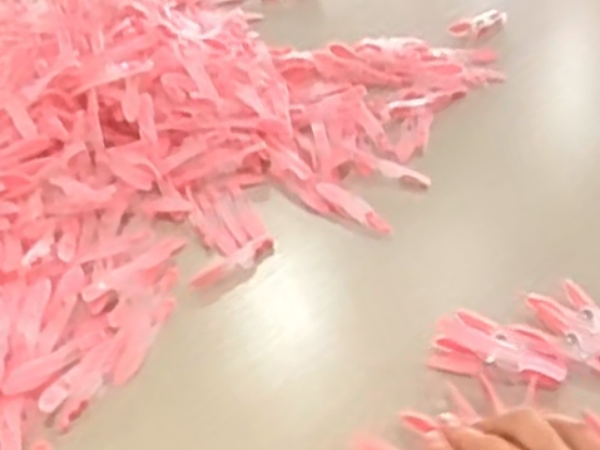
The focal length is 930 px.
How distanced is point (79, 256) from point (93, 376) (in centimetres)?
11.5

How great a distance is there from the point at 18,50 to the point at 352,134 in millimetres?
296

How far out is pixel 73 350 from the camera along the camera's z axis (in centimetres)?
57.9

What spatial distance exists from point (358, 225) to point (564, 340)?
0.186 m

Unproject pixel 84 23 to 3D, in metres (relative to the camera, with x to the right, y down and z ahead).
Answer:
(-0.201, -0.188, 0.872)

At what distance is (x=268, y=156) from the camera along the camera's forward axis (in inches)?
29.54

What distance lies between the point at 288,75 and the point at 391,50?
4.10 inches

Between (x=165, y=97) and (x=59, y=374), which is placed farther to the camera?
(x=165, y=97)

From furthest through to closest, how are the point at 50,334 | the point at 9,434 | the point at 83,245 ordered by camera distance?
the point at 83,245 → the point at 50,334 → the point at 9,434

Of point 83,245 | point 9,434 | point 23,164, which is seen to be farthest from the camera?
point 23,164

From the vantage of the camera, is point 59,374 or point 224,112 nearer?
point 59,374

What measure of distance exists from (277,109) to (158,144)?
0.104m

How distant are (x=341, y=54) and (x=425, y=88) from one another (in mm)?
88

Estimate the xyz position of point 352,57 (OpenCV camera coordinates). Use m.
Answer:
(0.050, -0.159, 0.875)

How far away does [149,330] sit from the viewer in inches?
23.35

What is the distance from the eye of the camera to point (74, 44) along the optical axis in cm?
82.8

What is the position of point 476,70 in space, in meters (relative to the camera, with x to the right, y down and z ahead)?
(0.166, -0.144, 0.865)

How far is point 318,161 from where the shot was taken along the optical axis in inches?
29.47

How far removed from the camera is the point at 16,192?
0.703 metres

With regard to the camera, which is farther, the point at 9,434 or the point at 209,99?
the point at 209,99

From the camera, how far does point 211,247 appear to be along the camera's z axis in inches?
26.15

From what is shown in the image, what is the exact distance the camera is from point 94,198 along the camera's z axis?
683 millimetres

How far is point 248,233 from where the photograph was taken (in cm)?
68.0
